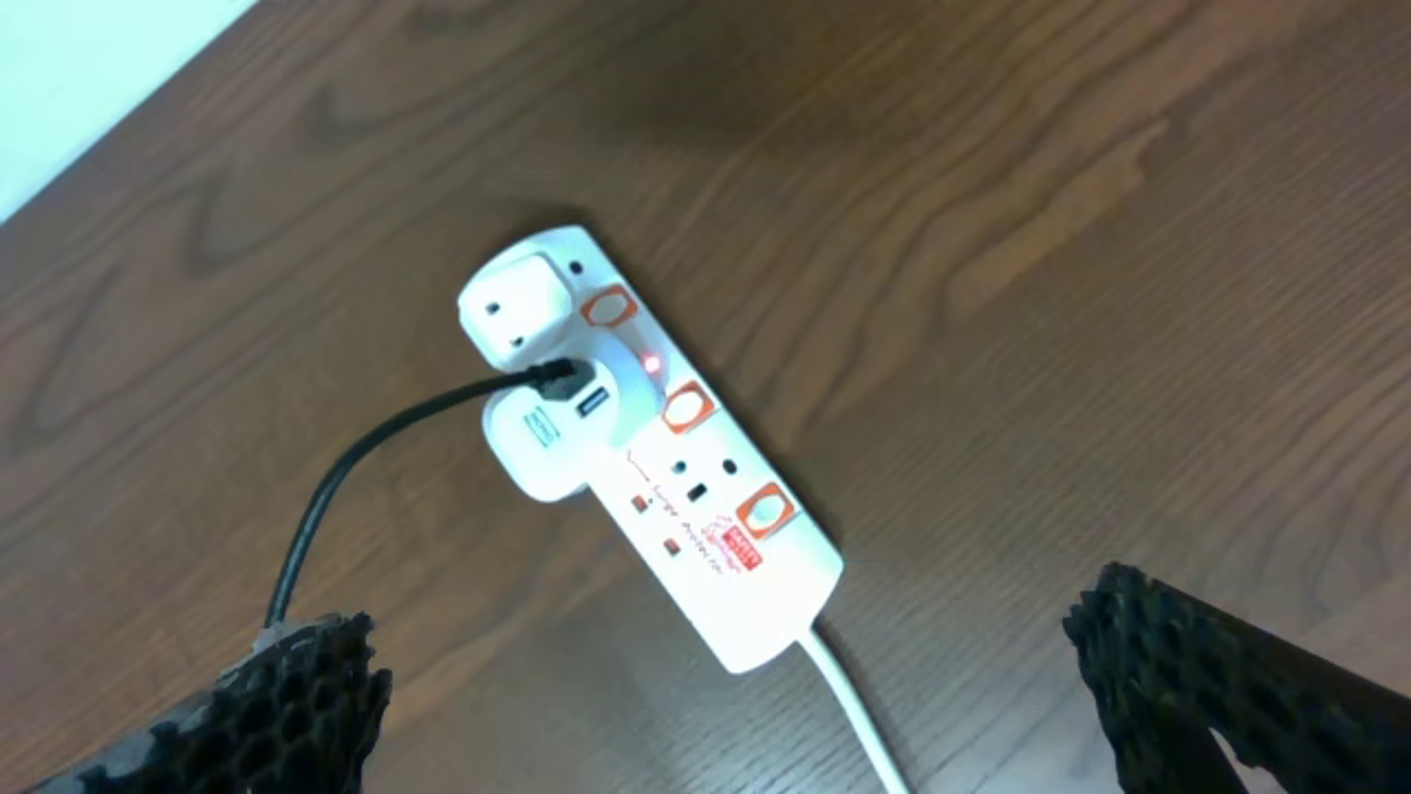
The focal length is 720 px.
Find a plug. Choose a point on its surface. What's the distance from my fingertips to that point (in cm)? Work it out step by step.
Where the fingertips would meet: at (697, 656), depth ~ 9.5 cm
Plug: at (561, 422), depth ~ 27.5 cm
Ahead = object depth - fingertip depth = 27.5 - 9.5 = 18.0 cm
Right of the fingertips ~ -5.3 cm
Down from the fingertips ~ -2.4 cm
Straight-line distance = sqrt(ahead**2 + right**2 + down**2) = sqrt(18.0**2 + (-5.3)**2 + (-2.4)**2) = 18.9 cm
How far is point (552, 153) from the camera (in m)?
0.344
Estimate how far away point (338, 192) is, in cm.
35.9
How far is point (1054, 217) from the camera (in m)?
0.310
